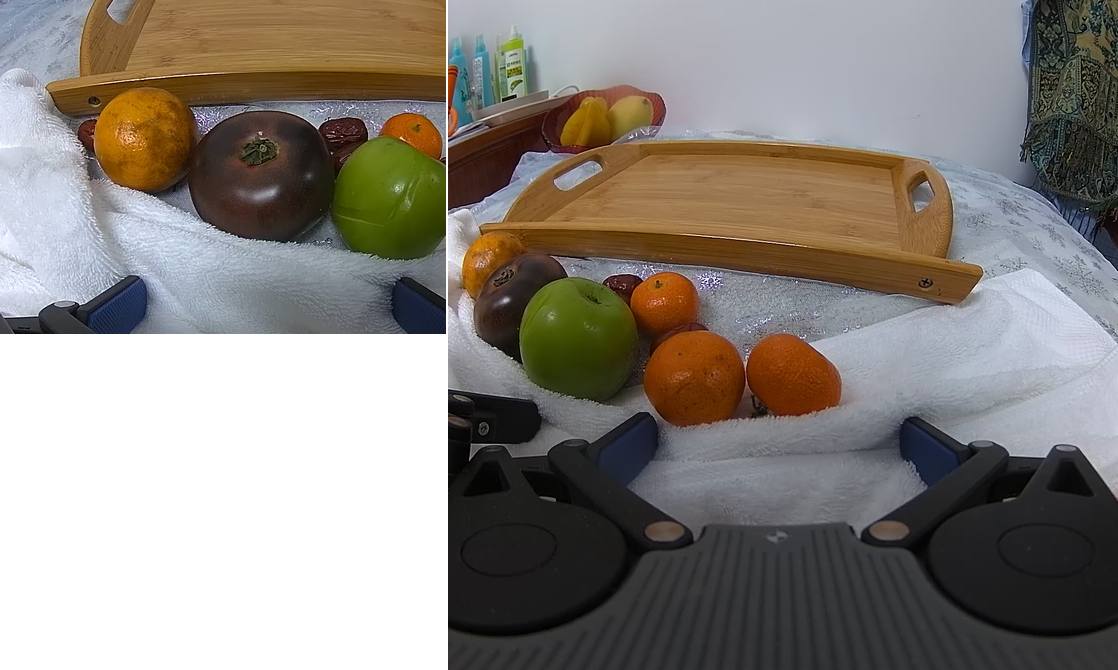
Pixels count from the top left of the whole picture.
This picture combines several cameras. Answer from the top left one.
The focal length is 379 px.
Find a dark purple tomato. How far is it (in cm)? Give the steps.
Position in the image: (260, 176)
Edge pixels: (189, 168), (334, 181)
Span in pixels = sqrt((334 - 189)**2 + (181 - 168)**2) = 146 px
Real span ~ 6.3 cm
Depth = focal length * real span / span in pixels = 379 * 6.3 / 146 = 16.4 cm
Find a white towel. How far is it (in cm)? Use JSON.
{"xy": [21, 194], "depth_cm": 13.7}
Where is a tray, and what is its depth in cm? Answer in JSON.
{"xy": [299, 18], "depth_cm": 29.4}
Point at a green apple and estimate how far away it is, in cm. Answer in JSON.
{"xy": [395, 198], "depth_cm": 14.4}
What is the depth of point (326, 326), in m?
0.14
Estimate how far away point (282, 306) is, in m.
0.14
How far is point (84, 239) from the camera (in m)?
0.13
